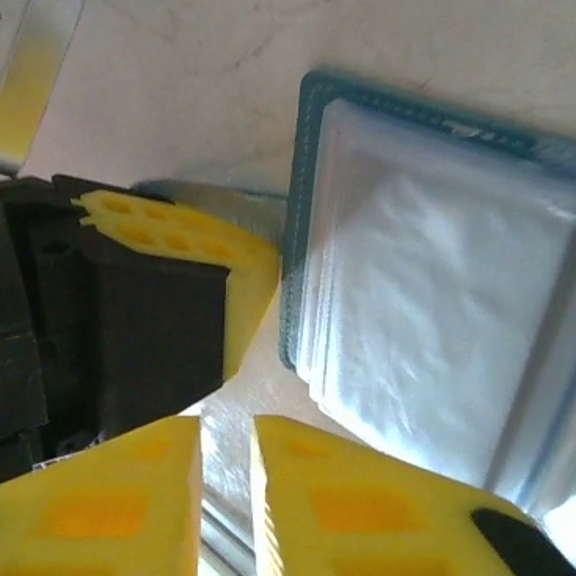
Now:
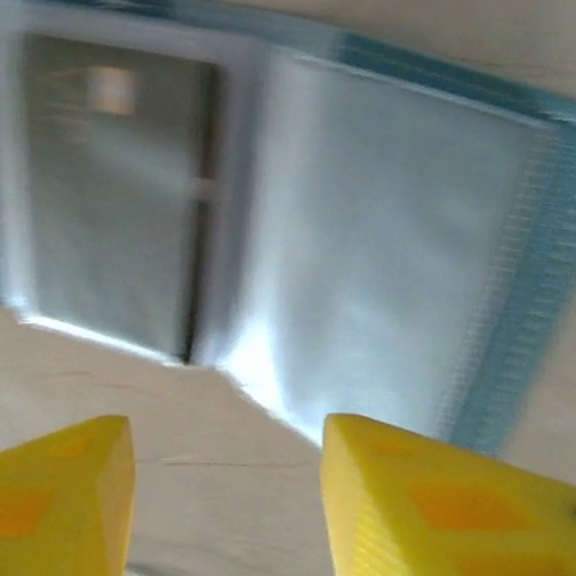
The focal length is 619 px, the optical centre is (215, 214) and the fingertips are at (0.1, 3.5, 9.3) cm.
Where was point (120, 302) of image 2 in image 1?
[411, 415]
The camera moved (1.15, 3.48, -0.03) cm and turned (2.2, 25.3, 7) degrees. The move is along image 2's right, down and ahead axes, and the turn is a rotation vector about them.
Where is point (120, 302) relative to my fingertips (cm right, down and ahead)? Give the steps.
Same point in image 1: (411, 415)
Lens distortion: small
With the camera's turn undone = (411, 415) rotated by (-2.2, -25.3, -7) degrees = (156, 424)
Disparity in y = 424 - 302 = 122 px
Pixels from centre = 424 - 214 = 210 px
Depth = (focal length * move down - pixels from centre * move ahead) / disparity = (619 * 3.48 - 210 * (-0.03)) / 122 = (2154.12 - (-6.3)) / 122 = 2160.42 / 122 = 17.7 cm
Right of the camera = (x - centre x) * depth / focal length = (120 - 215) * 17.7 / 619 = -2.7 cm
Down from the camera = (y - centre y) * depth / focal length = (302 - 214) * 17.7 / 619 = 2.5 cm
From the fingertips = (right, down, depth) - fingertips = (-2.7, 2.5, 17.7) - (0.1, 3.5, 9.3) = (-2.8, -1.0, 8.4) cm
Between the fingers? no
